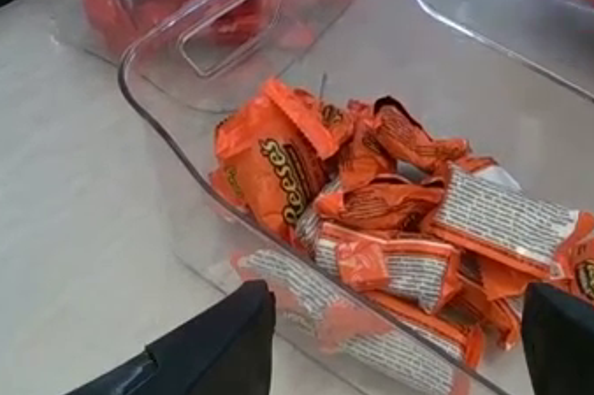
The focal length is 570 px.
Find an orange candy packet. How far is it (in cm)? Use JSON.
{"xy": [405, 141], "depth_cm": 29.6}
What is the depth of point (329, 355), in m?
0.260
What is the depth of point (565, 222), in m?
0.261
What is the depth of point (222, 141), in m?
0.262
